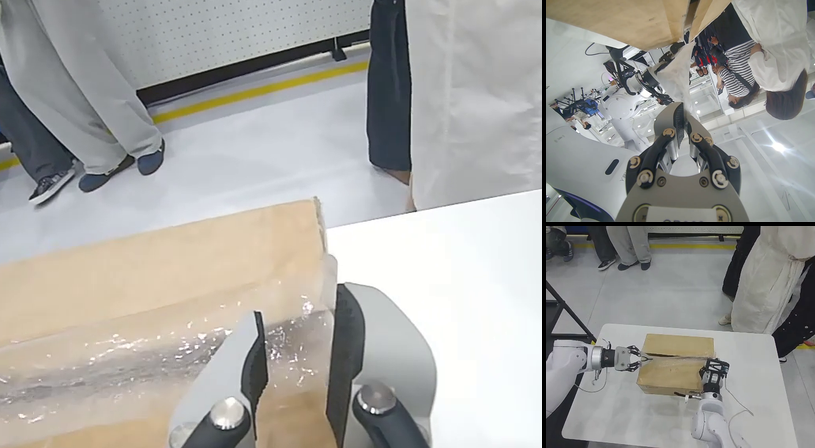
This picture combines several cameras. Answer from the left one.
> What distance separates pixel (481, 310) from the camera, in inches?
Approximately 13.2 in.
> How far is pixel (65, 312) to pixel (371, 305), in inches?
Approximately 7.3 in.
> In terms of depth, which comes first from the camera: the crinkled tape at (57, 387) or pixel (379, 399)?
Pixel (379, 399).
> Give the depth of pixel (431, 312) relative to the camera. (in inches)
Approximately 13.7 in.
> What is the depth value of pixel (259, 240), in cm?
Approximately 22.9 cm.
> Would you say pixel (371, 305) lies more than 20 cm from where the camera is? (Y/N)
N.
